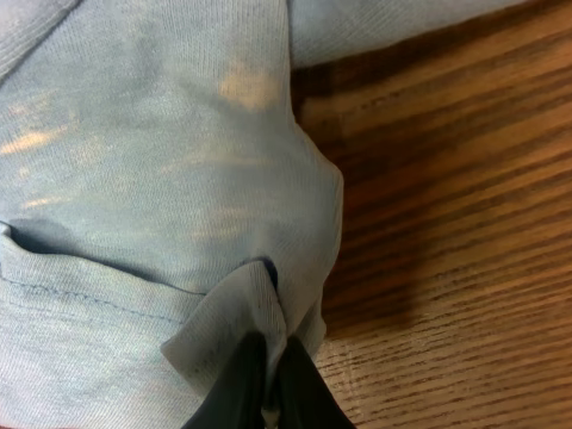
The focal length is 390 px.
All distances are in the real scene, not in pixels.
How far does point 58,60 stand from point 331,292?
0.08 metres

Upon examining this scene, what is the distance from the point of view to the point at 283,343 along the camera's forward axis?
8.5 centimetres

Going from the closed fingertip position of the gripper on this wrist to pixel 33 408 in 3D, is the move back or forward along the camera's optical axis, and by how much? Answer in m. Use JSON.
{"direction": "forward", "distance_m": 0.018}

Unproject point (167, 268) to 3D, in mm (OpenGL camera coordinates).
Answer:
(-30, -14, -97)

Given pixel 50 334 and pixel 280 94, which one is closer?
pixel 280 94

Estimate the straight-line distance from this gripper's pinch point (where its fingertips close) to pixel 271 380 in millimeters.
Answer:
18

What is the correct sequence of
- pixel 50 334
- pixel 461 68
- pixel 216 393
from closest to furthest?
pixel 216 393
pixel 461 68
pixel 50 334

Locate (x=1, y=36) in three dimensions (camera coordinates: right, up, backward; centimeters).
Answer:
(-6.3, 4.0, -8.3)

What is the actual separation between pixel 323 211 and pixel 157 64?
0.05 metres

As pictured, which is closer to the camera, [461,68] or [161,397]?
[461,68]

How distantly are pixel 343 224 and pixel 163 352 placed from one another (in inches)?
2.26

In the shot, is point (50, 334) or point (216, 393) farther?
point (50, 334)

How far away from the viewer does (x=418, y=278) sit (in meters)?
0.10

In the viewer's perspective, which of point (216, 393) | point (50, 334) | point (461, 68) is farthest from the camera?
point (50, 334)

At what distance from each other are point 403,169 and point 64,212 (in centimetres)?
8.3

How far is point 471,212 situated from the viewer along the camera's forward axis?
9.1cm

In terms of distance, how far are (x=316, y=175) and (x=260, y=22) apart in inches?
1.33

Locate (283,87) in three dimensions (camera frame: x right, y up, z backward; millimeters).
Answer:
(-1, 27, -82)

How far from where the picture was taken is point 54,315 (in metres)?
0.10

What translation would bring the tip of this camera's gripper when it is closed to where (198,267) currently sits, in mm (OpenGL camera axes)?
(-18, 21, -1)

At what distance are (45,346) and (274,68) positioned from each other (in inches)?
3.82

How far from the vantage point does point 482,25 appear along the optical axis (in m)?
0.08

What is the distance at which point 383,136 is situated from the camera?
88 mm

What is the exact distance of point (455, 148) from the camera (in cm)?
8.8

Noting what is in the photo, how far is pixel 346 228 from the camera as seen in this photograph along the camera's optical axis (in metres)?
0.10

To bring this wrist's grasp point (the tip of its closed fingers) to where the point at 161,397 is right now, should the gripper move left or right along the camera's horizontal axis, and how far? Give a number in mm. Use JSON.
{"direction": "left", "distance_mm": 32}

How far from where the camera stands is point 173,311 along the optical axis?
100 millimetres
